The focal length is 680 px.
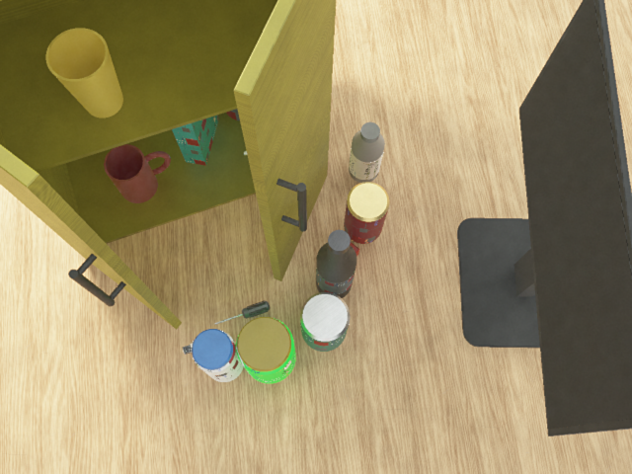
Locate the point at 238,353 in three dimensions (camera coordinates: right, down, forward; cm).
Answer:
(-10.9, 16.3, 95.7)

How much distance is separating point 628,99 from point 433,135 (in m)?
0.369

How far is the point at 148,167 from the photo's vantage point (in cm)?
111.6

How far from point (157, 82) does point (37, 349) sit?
19.54 inches

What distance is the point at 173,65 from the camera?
2.980ft

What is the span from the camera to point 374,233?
1.113 metres

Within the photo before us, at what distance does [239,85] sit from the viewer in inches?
21.89

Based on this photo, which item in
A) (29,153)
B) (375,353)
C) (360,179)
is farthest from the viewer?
(360,179)

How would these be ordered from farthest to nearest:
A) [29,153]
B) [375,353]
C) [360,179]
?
[360,179], [375,353], [29,153]

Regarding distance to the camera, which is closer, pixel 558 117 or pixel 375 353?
pixel 558 117

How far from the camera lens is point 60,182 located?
43.52 inches

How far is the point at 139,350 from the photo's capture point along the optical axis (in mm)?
1101

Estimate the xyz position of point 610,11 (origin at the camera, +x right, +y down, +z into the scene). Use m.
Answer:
(0.564, -0.432, 1.305)

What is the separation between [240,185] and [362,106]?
268mm

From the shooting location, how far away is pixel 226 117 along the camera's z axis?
122.3 cm

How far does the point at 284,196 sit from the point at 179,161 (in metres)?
0.389

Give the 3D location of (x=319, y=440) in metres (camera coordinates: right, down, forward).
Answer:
(0.005, 0.317, 1.059)

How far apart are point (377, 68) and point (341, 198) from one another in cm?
26.8

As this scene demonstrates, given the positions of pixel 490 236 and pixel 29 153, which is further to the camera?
pixel 490 236

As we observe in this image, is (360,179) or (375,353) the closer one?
(375,353)

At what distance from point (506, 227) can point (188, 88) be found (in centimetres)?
58.4

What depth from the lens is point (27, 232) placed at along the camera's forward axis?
116.2cm

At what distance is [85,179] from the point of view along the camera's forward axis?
1185mm
